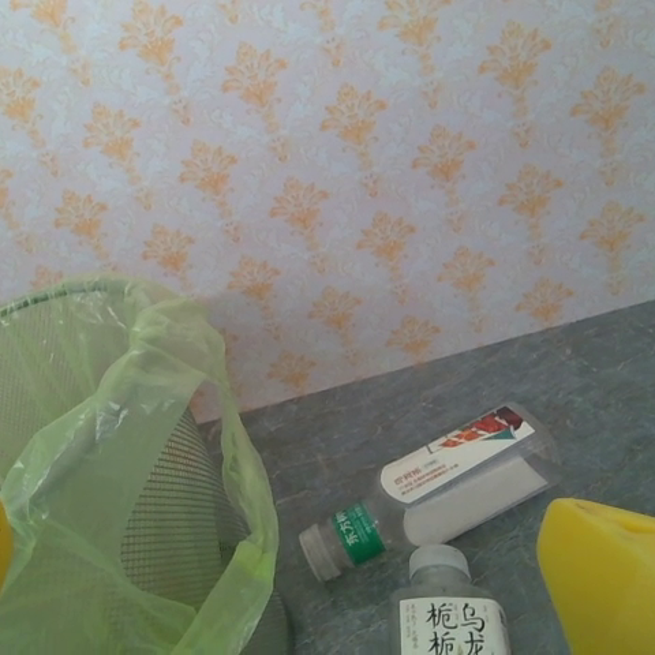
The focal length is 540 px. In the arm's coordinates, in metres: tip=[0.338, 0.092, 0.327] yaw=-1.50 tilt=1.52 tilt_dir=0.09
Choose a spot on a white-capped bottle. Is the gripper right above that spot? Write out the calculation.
White-capped bottle: pixel (445, 614)
Spot straight below the gripper: below the image
Error right in the image: about 0.012 m
Error up in the image: about 0.132 m
Image right, in the arm's axes = (cos(yaw), sin(yaw)) = (cos(-1.50), sin(-1.50)) = (0.071, -0.997)
Image up, in the arm's axes = (-sin(yaw), cos(yaw)) = (0.997, 0.071)
Move = error right * image right + error up * image up = 0.012 * (0.071, -0.997) + 0.132 * (0.997, 0.071) = (0.132, -0.003) m
Goal = tip + move = (0.338, 0.092) + (0.132, -0.003) = (0.470, 0.089) m
Distance to move = sqrt(0.132^2 + (-0.003)^2) = 0.132 m
Lined up (within 0.02 m)? 0.132 >= 0.02, so no
